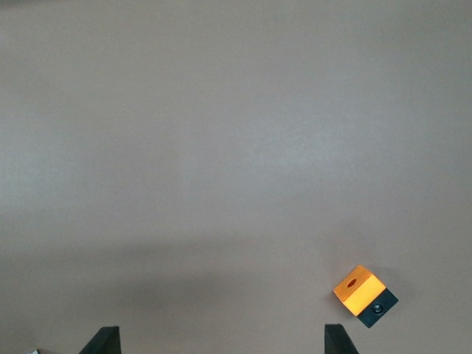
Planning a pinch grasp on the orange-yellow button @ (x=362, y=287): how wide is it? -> 7.1 centimeters.
